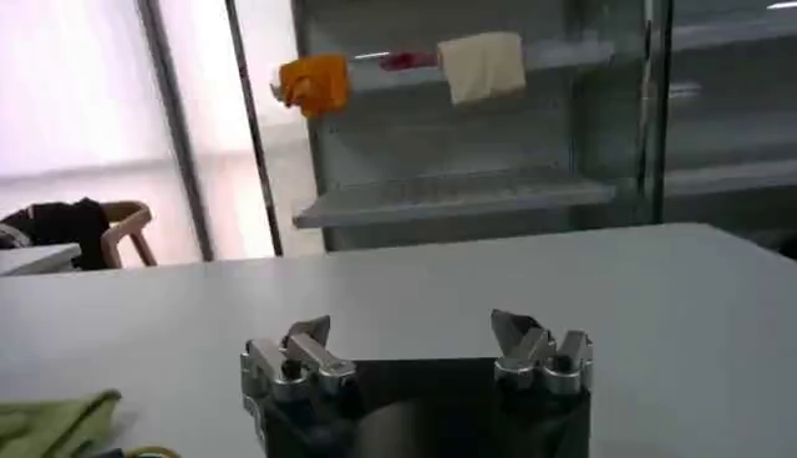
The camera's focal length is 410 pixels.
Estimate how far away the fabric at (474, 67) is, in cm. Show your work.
Physical size ≈ 19.5 cm
Endpoints: (445, 74), (522, 57)
Size in the image = √((522 - 445)² + (74 - 57)²) = 79 px
Distance = focal length × physical size / size in the image = 410 × 19.5 / 79 = 101.2 cm
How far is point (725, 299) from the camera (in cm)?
37.6
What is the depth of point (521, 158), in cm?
144.9
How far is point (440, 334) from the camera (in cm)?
37.7
